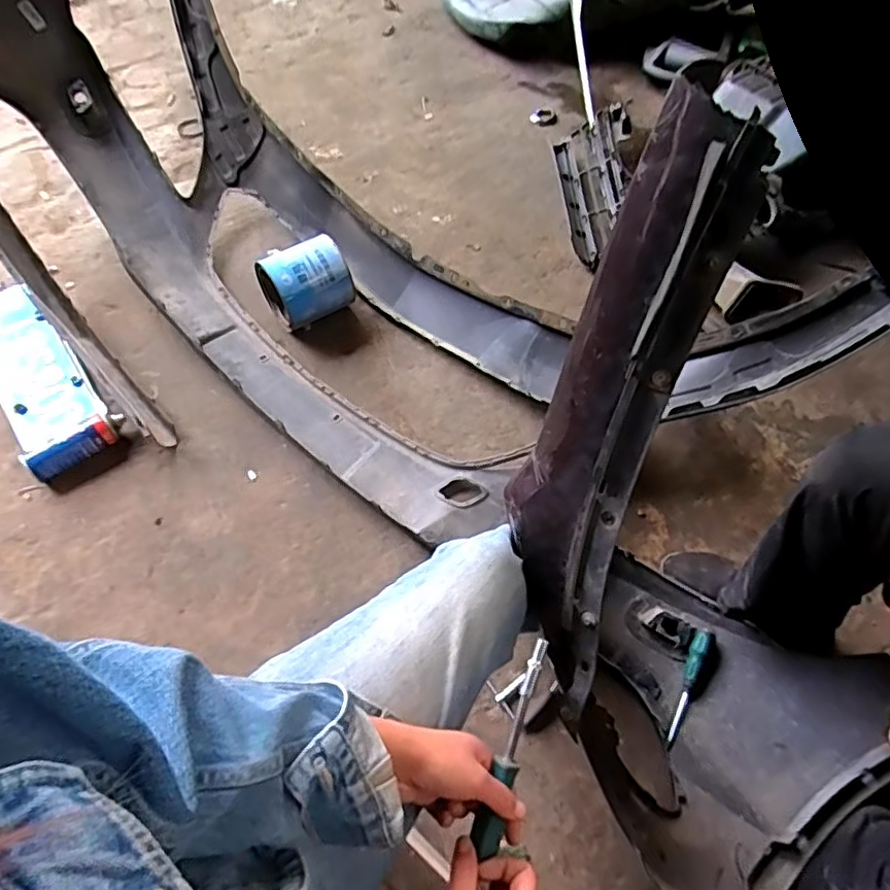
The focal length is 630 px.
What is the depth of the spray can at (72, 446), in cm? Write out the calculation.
Edge pixels: (23, 466), (123, 418)
True size ≈ 21.0 cm
Size in pixels = √((123 - 23)² + (466 - 418)²) = 111 px
Distance = focal length · true size / size in pixels = 630 · 21.0 / 111 = 119.2 cm
